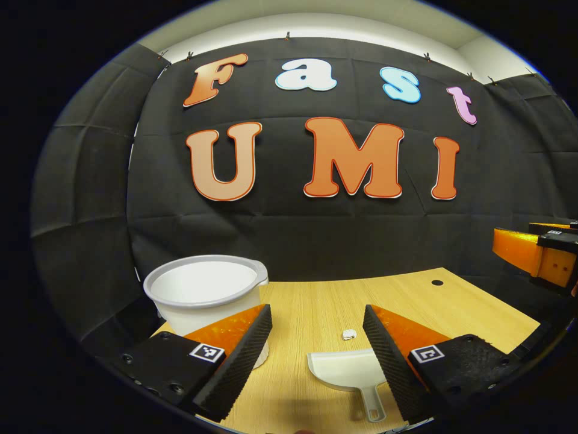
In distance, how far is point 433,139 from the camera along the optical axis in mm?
544

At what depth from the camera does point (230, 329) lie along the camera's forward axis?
0.101m

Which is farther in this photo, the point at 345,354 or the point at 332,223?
the point at 332,223

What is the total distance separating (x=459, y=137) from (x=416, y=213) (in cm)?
47.5

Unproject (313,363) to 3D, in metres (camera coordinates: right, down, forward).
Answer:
(0.036, 0.337, 0.280)

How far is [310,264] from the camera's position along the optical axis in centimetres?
67.1

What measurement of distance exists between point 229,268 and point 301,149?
1.504 ft

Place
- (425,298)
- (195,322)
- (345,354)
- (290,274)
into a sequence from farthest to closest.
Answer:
(290,274), (425,298), (345,354), (195,322)

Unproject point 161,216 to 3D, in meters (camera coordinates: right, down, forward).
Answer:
(-0.532, -0.004, 0.669)

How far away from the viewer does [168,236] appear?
67.8 centimetres

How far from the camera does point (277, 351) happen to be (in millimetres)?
339

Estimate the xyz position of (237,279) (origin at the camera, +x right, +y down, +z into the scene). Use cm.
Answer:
(-10.7, 14.2, 36.1)

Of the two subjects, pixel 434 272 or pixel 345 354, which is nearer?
pixel 345 354

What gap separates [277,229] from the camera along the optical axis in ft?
2.149

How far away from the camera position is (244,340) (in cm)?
8.7

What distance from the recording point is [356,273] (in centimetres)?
65.7

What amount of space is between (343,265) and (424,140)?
636 millimetres

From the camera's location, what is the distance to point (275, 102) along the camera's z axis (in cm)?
57.4

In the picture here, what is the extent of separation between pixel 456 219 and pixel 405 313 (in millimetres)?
509

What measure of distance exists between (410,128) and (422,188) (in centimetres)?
26.8

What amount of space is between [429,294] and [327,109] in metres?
0.822

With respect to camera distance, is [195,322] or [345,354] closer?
[195,322]

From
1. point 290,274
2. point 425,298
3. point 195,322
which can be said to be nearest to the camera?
point 195,322
